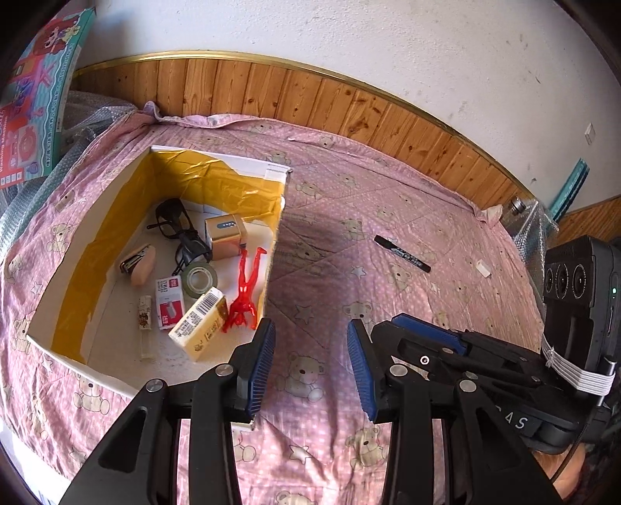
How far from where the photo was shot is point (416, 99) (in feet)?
1.577

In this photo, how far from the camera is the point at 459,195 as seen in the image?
0.694 meters

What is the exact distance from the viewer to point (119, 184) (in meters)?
0.218

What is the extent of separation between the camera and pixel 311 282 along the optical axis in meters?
0.350

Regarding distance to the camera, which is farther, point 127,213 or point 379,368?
point 127,213

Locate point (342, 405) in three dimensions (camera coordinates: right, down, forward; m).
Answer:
(0.040, 0.173, 0.253)

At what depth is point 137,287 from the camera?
0.258 m

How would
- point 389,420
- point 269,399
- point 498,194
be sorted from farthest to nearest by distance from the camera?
point 498,194
point 269,399
point 389,420

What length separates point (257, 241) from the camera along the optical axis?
0.362 m

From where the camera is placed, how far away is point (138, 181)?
261mm

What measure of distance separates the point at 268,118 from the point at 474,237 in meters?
0.695

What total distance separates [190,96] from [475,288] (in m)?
0.880

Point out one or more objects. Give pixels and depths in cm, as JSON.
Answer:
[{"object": "wooden headboard panel", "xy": [311, 101], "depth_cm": 50.8}, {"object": "black marker", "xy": [401, 253], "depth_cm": 43.9}, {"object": "white cardboard box", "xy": [117, 202], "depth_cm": 22.3}, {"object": "stapler", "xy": [138, 264], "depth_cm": 25.3}, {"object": "pink bear-print bedspread", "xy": [387, 218], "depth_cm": 51.0}, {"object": "gold box", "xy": [227, 235], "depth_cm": 29.9}]

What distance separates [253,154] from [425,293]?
465 millimetres

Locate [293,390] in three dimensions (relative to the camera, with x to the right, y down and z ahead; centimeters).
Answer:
(-2.0, 14.8, 25.1)

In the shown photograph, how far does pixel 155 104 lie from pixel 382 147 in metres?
0.666

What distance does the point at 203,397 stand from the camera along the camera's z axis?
61 millimetres

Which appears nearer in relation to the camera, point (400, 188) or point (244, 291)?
point (244, 291)
